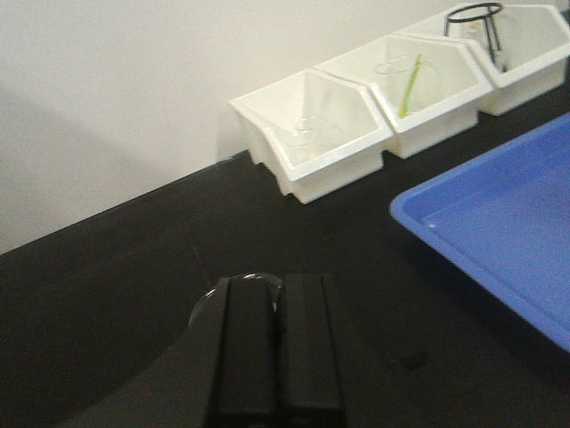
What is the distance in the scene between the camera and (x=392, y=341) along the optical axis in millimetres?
376

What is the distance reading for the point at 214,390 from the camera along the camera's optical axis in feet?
0.24

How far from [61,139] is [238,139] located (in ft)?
0.96

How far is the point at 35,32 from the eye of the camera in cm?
63.1

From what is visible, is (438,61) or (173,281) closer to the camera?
(173,281)

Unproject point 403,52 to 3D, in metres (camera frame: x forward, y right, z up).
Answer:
(0.722, 0.207, 0.238)

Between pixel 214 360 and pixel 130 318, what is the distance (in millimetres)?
463

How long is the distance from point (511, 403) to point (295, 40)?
0.64 meters

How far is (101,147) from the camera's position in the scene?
0.72m

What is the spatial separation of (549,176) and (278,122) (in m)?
0.41

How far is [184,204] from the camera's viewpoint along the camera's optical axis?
0.70 metres

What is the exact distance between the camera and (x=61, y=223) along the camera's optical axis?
2.452 ft

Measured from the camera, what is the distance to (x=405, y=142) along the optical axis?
0.60 meters

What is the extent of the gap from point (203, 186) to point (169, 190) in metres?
0.07

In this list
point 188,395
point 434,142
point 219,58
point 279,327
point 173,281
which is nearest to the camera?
point 188,395

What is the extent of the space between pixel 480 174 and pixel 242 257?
0.29 metres

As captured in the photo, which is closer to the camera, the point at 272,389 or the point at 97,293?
the point at 272,389

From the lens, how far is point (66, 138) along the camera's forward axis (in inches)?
27.55

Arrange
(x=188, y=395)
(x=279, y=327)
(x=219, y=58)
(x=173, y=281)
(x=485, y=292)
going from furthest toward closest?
(x=219, y=58) > (x=173, y=281) > (x=485, y=292) > (x=279, y=327) > (x=188, y=395)

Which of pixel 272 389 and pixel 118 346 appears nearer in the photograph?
pixel 272 389

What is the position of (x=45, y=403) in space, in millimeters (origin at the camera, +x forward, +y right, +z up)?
(428, -226, -200)

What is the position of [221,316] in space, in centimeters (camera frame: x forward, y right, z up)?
(9.6, -1.2, -2.6)

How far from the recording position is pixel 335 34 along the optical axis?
31.16 inches
